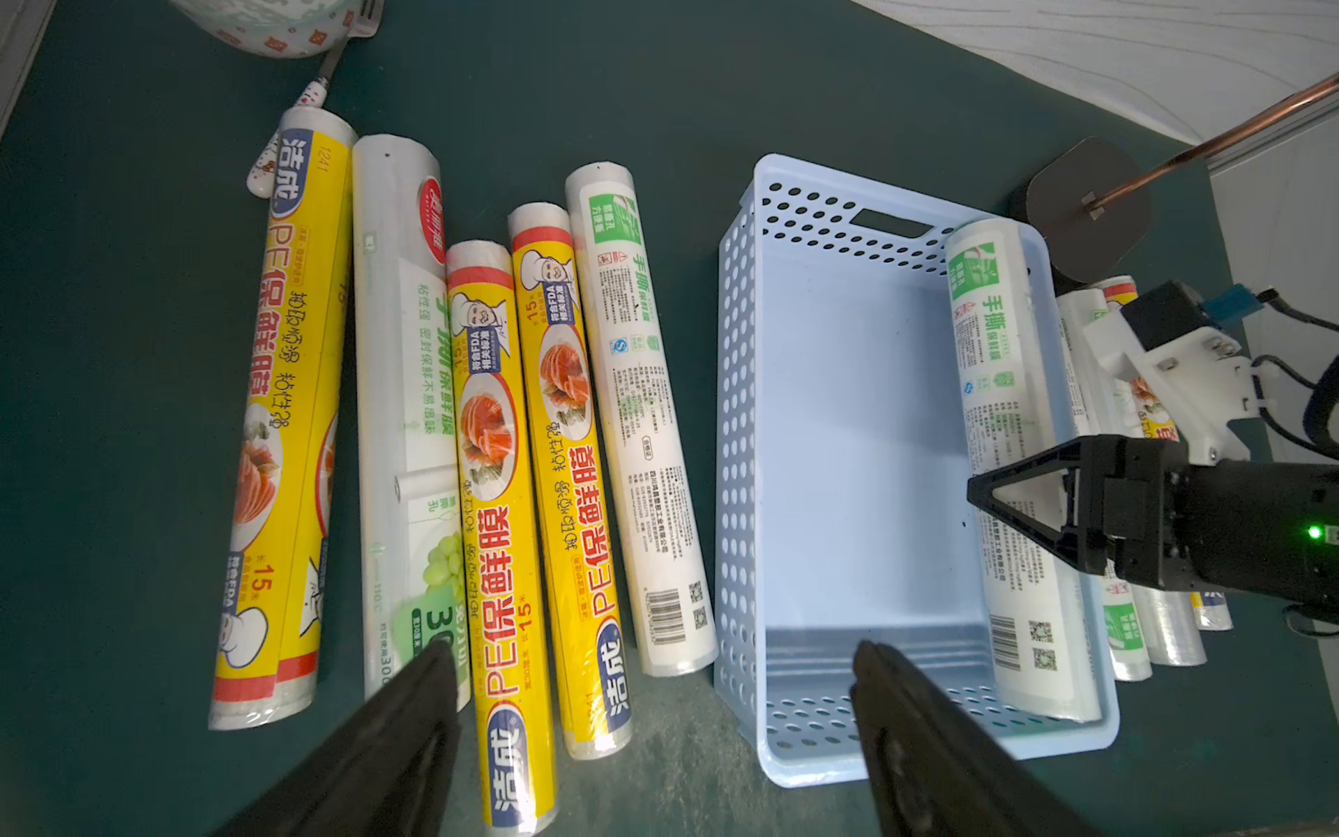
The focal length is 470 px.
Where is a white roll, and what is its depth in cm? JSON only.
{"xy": [634, 396], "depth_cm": 28.4}
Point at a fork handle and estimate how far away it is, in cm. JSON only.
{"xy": [314, 97], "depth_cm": 29.7}
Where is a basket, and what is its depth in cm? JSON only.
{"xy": [848, 553], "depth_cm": 34.6}
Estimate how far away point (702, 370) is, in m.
0.346
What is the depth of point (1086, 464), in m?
0.233
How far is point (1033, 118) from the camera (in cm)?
51.1
